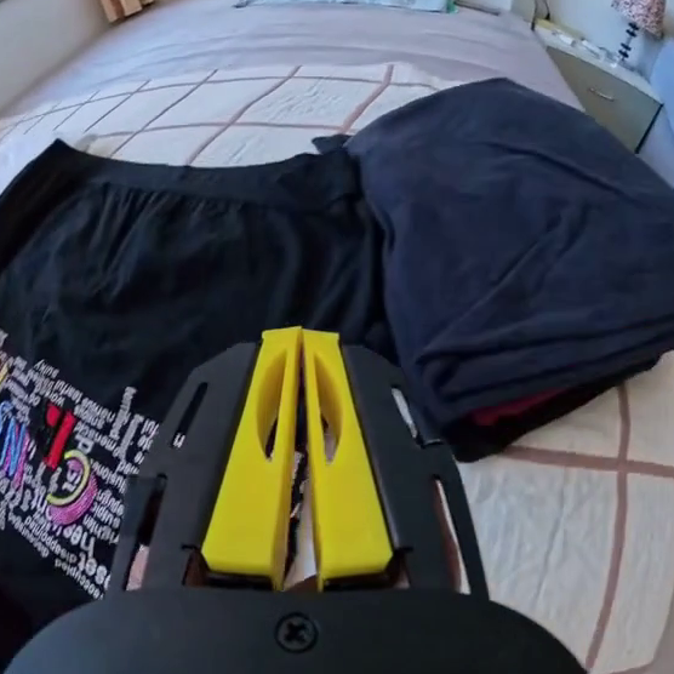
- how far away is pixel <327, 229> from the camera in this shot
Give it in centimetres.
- 33.4 cm
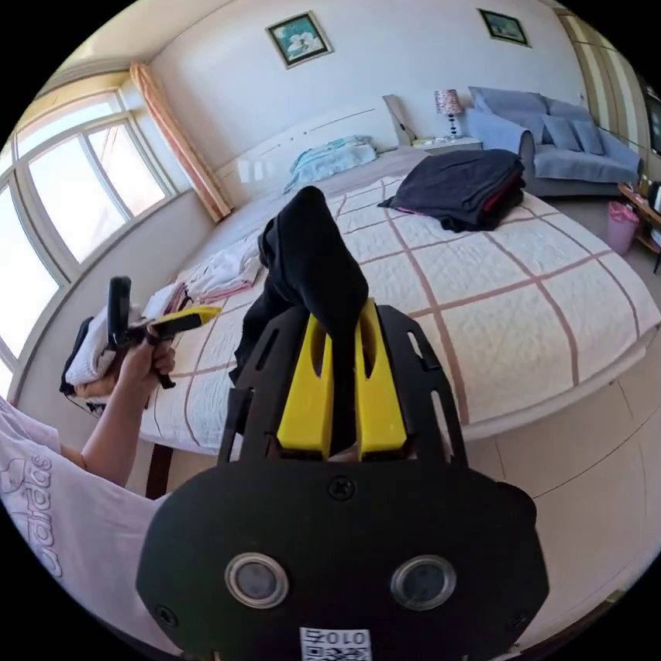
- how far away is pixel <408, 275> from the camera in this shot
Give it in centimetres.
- 41.0 cm
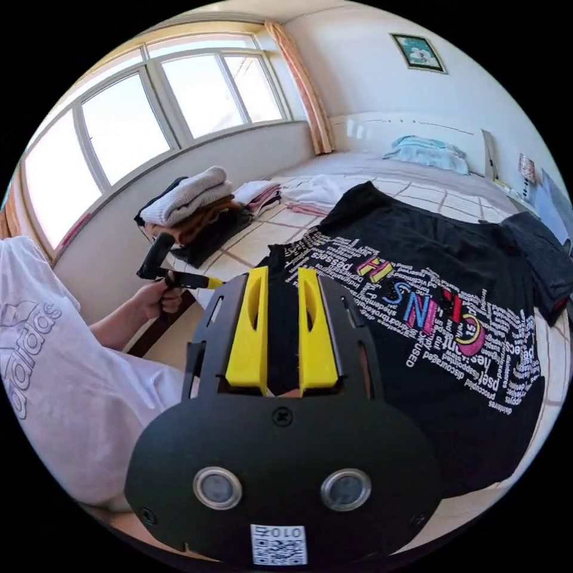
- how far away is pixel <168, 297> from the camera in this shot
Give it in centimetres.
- 29.2 cm
